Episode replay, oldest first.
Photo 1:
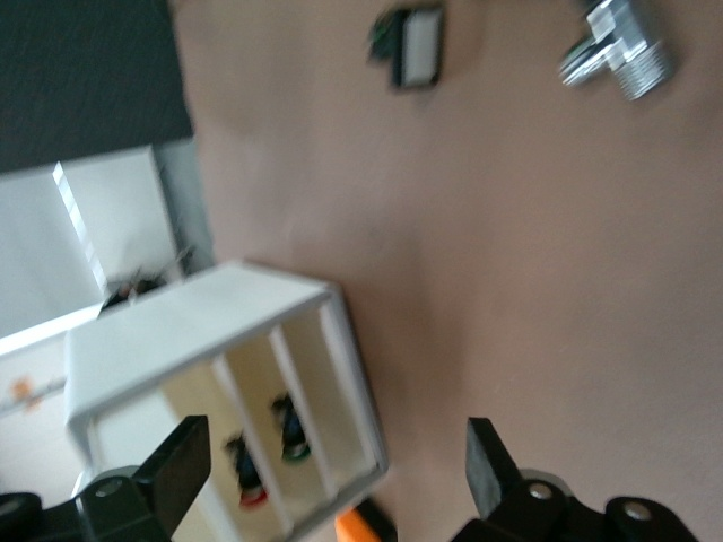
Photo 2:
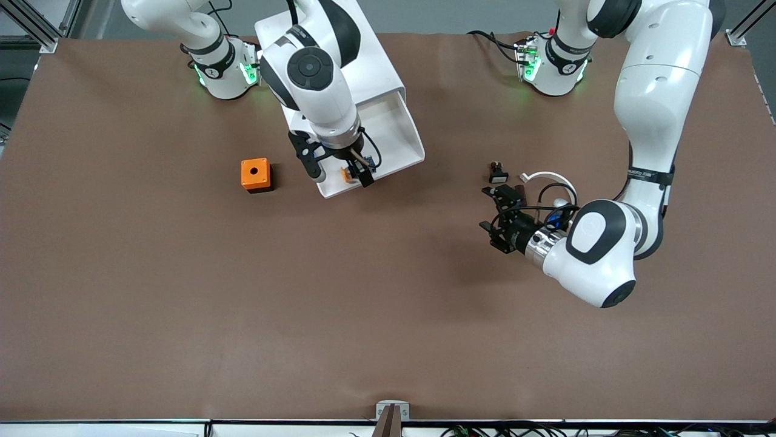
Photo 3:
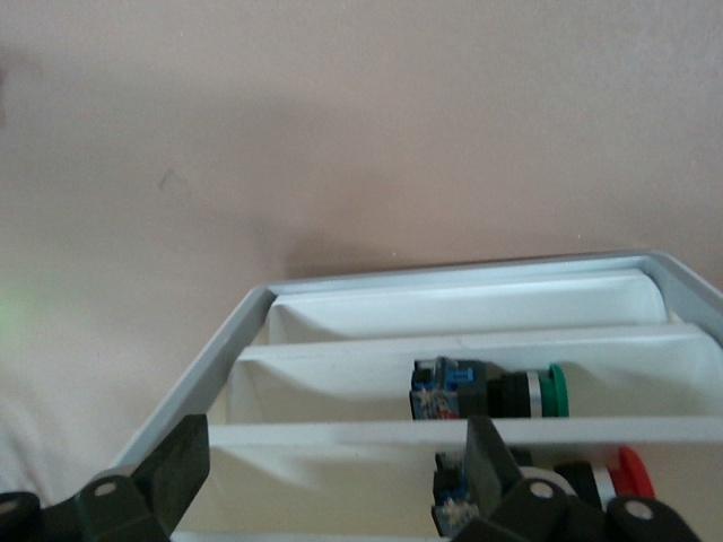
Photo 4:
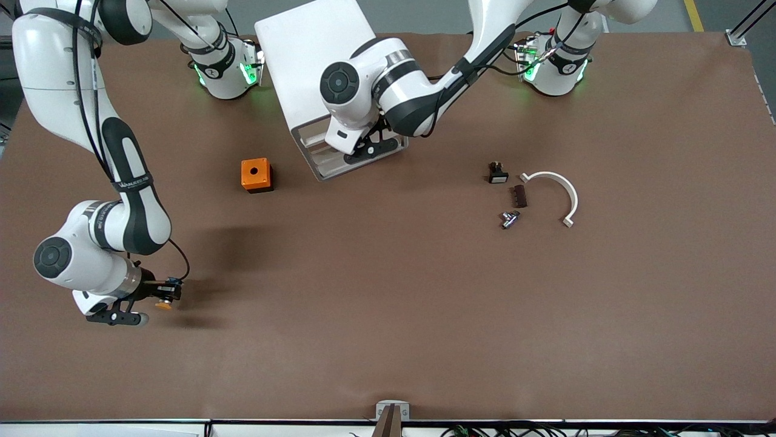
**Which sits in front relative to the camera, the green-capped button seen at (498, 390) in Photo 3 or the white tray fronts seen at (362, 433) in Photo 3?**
the white tray fronts

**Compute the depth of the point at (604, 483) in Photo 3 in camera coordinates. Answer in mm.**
It's roughly 160 mm from the lens.

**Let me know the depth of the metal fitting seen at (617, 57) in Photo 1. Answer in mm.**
Maybe 194 mm.

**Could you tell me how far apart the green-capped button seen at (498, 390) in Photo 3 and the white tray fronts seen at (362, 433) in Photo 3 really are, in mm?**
My estimate is 78 mm.

